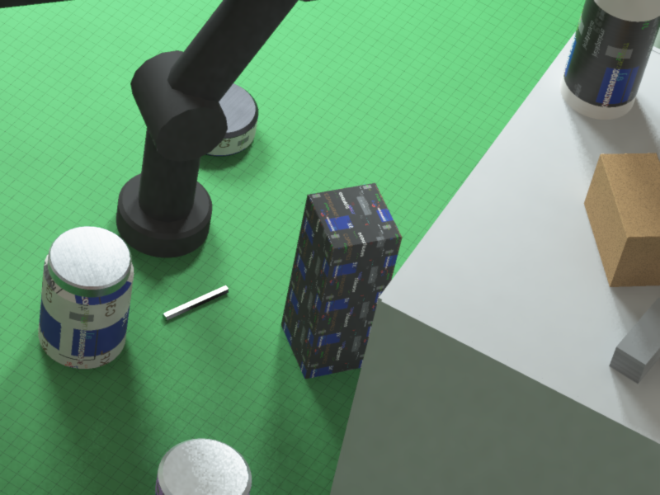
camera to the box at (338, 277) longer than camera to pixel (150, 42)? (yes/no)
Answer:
No.
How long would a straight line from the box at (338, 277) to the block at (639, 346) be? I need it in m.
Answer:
0.40 meters.
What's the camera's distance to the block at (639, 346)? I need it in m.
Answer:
1.80 meters.
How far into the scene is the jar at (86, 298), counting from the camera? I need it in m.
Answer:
2.13 meters.
